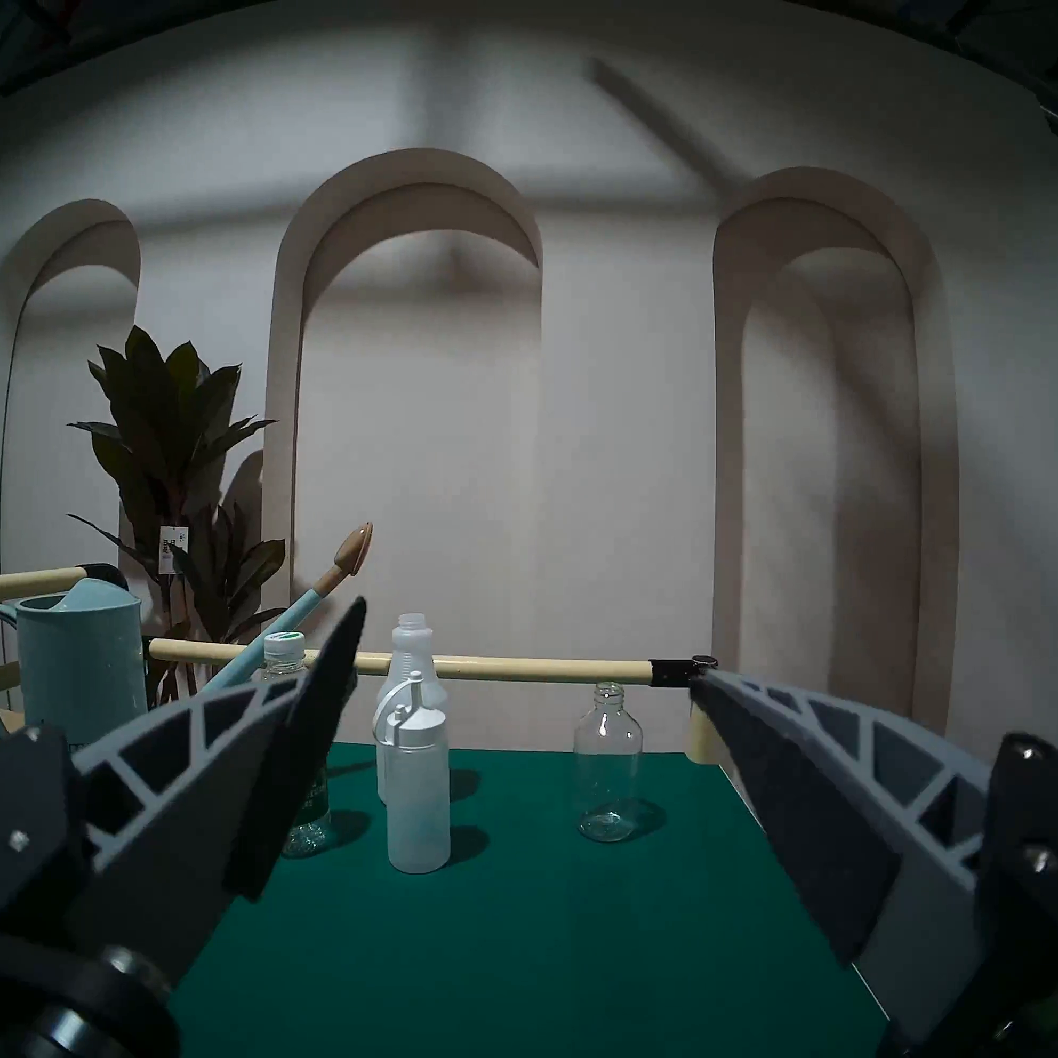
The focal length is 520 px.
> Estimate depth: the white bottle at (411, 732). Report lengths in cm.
39.1
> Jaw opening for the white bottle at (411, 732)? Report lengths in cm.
4.9
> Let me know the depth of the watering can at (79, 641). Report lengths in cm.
37.8
